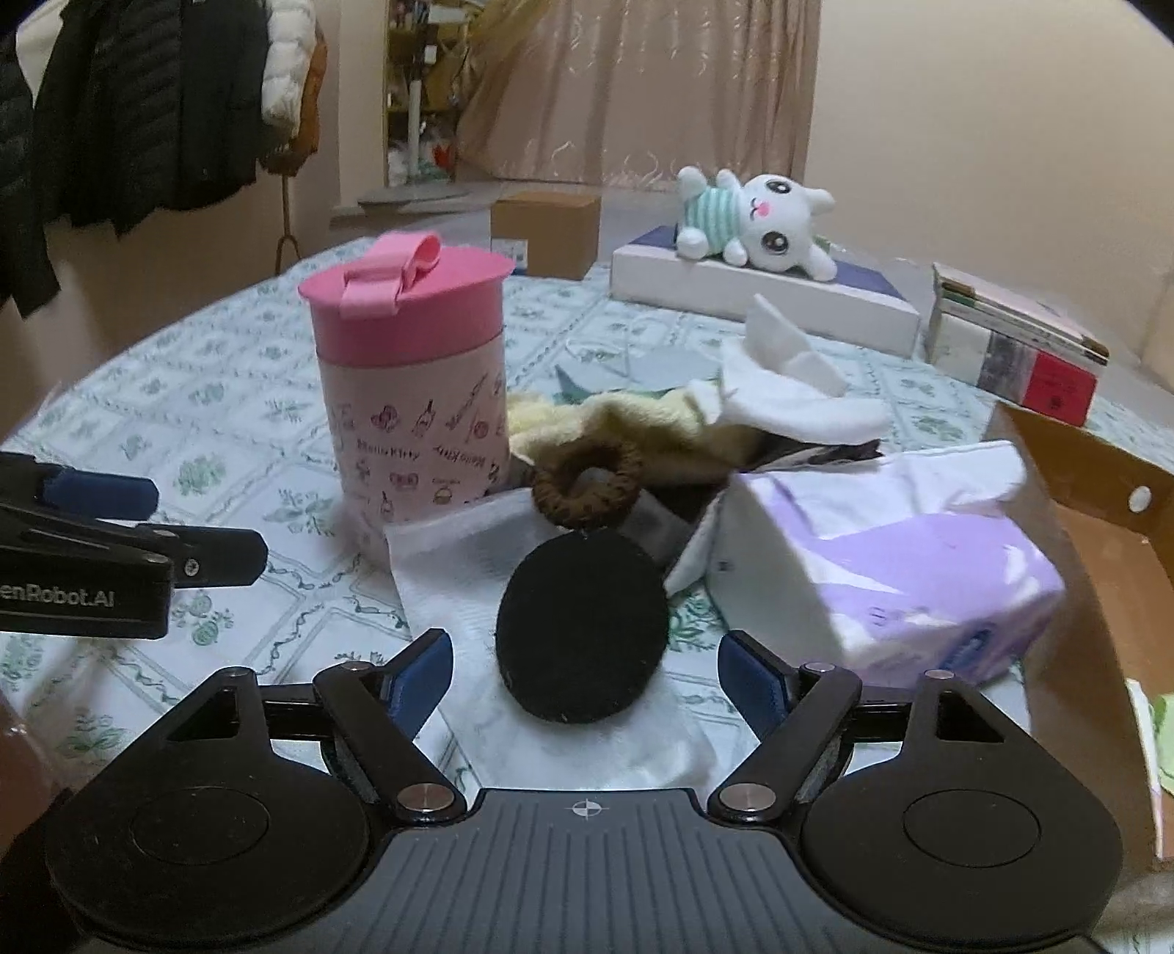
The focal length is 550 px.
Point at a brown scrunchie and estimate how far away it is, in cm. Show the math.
Position in the image: (601, 505)
Edges: (533, 483), (640, 483)
Size in pixels = 640 - 533 = 107 px
True size: about 4.8 cm
Depth = focal length * true size / size in pixels = 550 * 4.8 / 107 = 24.7 cm
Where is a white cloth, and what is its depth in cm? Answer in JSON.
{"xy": [776, 385], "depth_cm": 23.8}
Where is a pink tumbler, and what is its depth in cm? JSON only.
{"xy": [405, 319], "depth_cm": 18.2}
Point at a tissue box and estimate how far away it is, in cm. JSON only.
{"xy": [899, 601], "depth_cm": 15.5}
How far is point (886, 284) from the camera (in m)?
0.616
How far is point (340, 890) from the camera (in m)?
0.040
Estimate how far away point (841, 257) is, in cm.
104.3
